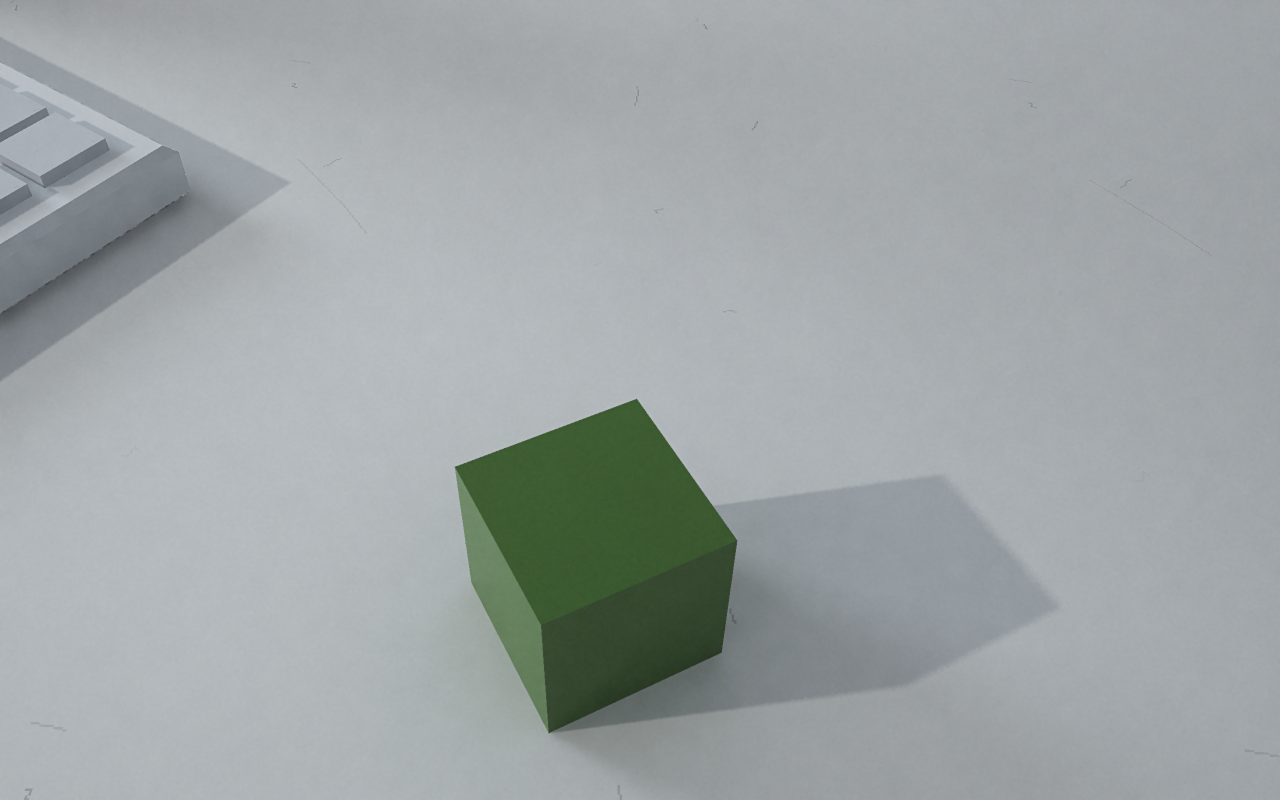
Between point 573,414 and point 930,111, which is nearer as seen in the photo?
point 573,414

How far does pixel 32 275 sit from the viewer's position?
0.775ft

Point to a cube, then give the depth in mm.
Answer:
(596,560), 164 mm

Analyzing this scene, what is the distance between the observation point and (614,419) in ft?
0.594

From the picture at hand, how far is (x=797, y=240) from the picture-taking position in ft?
0.844

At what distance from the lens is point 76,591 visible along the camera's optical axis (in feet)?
0.635

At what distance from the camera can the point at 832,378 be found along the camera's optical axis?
23.0cm

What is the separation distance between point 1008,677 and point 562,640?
0.240ft

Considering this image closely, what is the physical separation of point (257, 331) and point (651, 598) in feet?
0.364

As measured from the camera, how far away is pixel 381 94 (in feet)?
0.955

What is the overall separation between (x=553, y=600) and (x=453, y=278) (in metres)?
0.105

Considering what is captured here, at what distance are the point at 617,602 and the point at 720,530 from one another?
1.8 cm

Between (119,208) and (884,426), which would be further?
(119,208)

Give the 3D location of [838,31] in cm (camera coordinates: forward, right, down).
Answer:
(31.6, 5.2, -9.7)

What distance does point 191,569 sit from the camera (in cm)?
19.7

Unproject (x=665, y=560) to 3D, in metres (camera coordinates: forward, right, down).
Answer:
(0.164, 0.003, 0.022)

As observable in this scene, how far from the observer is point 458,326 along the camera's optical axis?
9.33 inches

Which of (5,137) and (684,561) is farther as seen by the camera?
(5,137)
